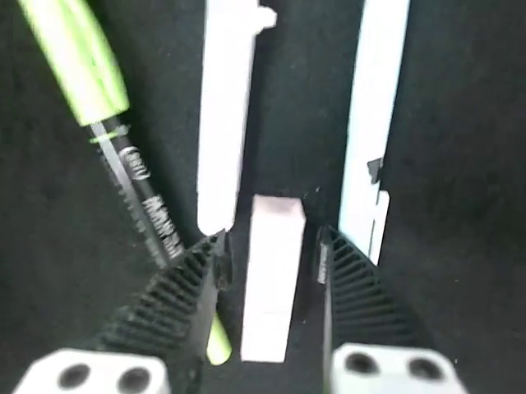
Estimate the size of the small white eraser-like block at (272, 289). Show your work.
Actual size ≈ 6.1 cm
Edges: (266, 361), (280, 198)
Apparent size = √((280 − 266)² + (361 − 198)²) = 164 px
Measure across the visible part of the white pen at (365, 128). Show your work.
Actual size ≈ 1.2 cm
Edges: (347, 127), (388, 131)
Apparent size = √((388 − 347)² + (131 − 127)²) = 41 px
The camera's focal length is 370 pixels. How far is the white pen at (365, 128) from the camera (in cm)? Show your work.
Distance = focal length × actual size ÷ apparent size = 370 × 1.2 ÷ 41 = 10.8 cm
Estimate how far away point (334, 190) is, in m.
0.130
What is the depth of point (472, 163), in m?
0.123
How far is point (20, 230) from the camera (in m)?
0.143
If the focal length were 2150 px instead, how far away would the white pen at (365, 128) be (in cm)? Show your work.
Distance = focal length × actual size ÷ apparent size = 2150 × 1.2 ÷ 41 = 62.9 cm
